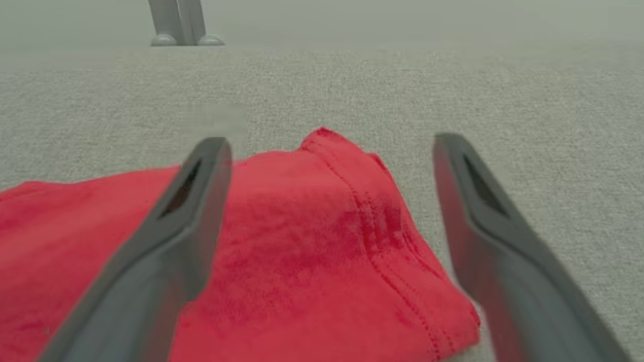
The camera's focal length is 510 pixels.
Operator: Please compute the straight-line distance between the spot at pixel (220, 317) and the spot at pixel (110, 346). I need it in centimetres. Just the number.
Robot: 13.4
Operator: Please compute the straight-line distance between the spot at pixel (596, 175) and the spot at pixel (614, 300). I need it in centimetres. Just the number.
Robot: 8.4
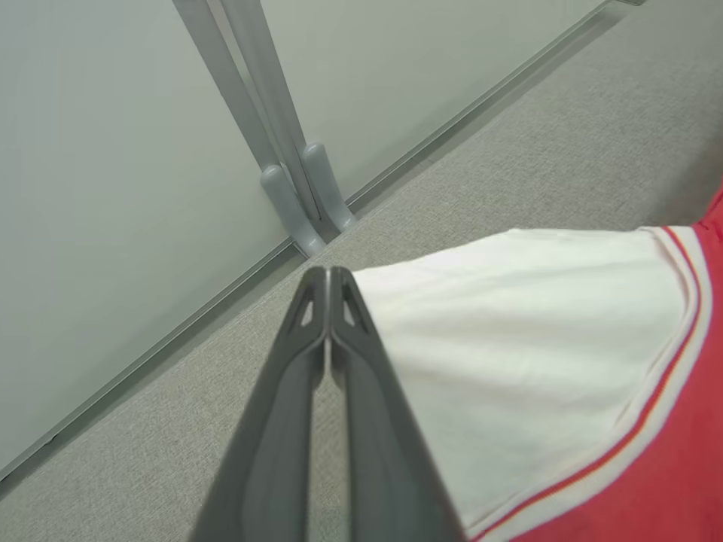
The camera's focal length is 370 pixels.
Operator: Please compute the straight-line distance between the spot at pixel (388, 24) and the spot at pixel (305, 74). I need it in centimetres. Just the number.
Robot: 14.3
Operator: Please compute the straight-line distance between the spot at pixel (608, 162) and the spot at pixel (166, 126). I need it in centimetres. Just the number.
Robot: 42.4
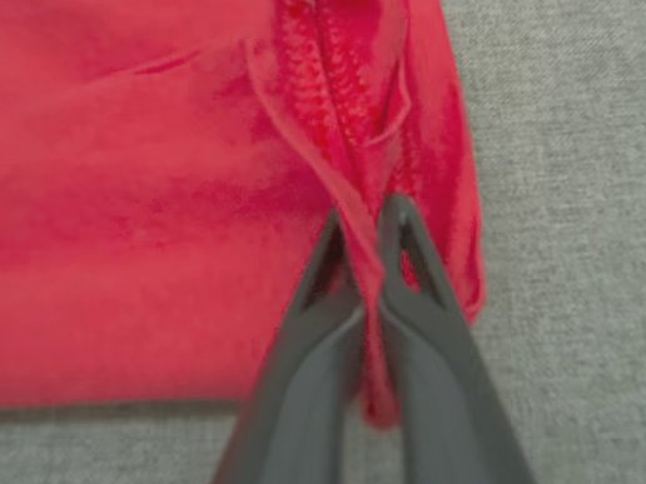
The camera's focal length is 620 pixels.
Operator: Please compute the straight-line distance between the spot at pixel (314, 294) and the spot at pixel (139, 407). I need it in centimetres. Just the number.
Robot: 4.7
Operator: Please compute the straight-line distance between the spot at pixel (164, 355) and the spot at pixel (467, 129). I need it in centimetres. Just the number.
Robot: 6.9
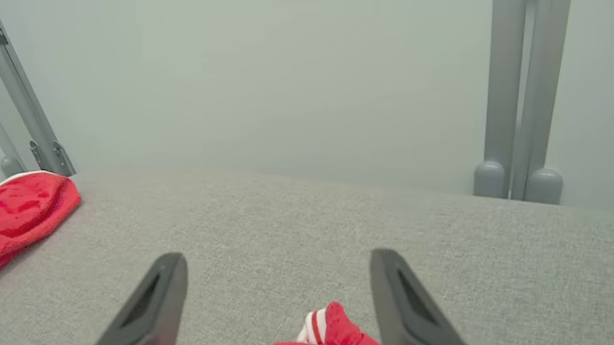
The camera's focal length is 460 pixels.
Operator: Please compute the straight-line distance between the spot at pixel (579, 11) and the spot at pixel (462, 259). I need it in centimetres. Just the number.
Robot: 38.0
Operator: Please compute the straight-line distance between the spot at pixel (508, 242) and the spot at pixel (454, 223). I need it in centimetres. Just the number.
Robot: 4.1
